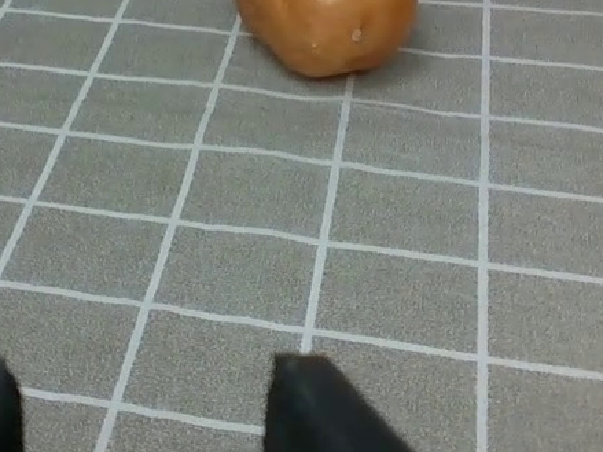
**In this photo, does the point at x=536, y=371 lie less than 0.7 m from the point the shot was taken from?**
yes

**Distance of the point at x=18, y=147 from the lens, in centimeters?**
It's roughly 41.0 cm from the lens.

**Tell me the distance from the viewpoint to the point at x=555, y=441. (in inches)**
The depth is 13.0 in.

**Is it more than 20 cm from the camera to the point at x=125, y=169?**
yes

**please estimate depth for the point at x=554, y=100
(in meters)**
Maybe 0.454 m.

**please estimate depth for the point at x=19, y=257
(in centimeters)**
I'd estimate 36.6 cm.

